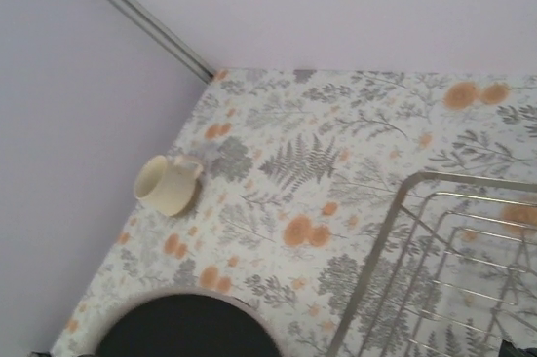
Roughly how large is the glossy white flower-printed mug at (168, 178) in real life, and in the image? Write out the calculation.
Real size ≈ 10.2 cm
Endpoints: (154, 208), (180, 156)
Apparent size = √((180 − 154)² + (208 − 156)²) = 58 px
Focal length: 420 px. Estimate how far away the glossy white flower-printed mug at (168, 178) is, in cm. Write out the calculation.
Distance from the camera = focal length × real size / apparent size = 420 × 10.2 / 58 = 73.9 cm
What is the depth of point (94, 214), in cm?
90.1
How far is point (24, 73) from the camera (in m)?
0.75
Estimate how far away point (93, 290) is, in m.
0.86
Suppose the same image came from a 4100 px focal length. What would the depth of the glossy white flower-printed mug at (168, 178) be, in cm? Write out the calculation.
Distance from the camera = focal length × real size / apparent size = 4100 × 10.2 / 58 = 721.0 cm
